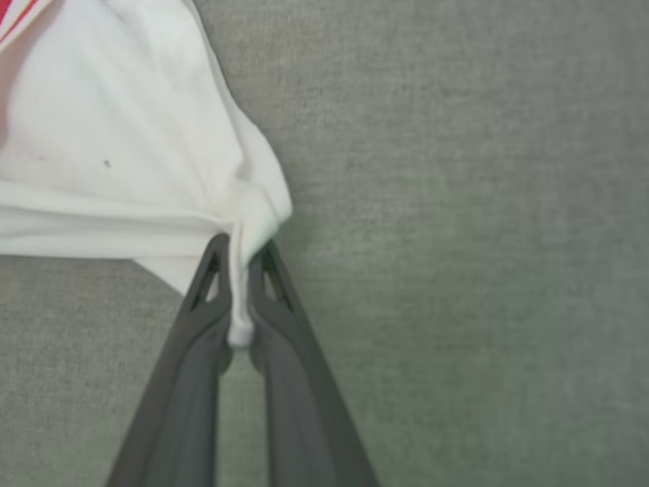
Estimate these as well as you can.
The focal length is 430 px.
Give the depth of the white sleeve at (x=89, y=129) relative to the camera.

12.4 centimetres

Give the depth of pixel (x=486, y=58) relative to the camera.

12.4 centimetres

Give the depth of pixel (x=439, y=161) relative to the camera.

11.7 centimetres

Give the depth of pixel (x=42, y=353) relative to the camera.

12.4 centimetres

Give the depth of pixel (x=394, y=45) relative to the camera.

12.7 centimetres

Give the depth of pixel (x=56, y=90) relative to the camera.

12.6 centimetres

